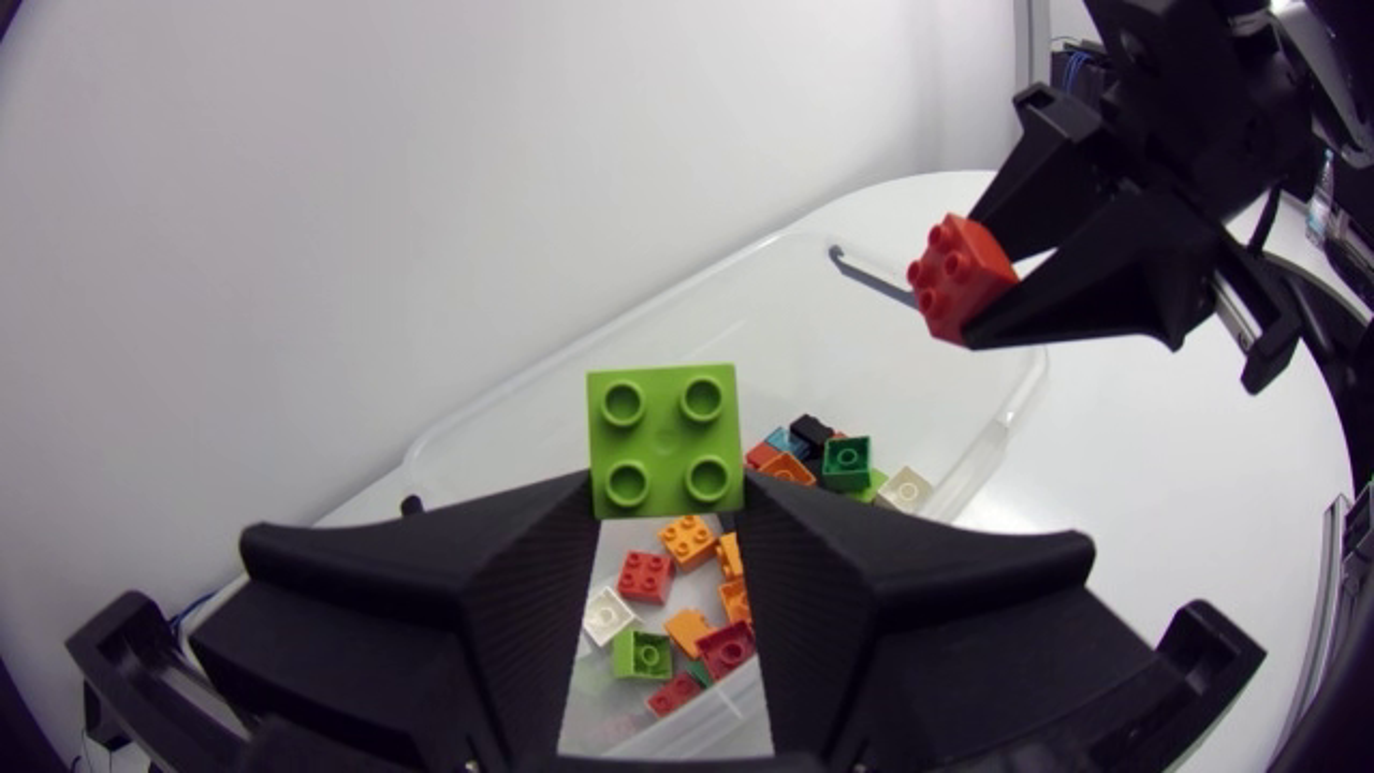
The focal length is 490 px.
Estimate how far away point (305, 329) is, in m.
0.36
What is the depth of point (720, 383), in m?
0.10
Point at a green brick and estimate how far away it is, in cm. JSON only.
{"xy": [668, 439], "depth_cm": 9.5}
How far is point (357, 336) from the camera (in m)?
0.40
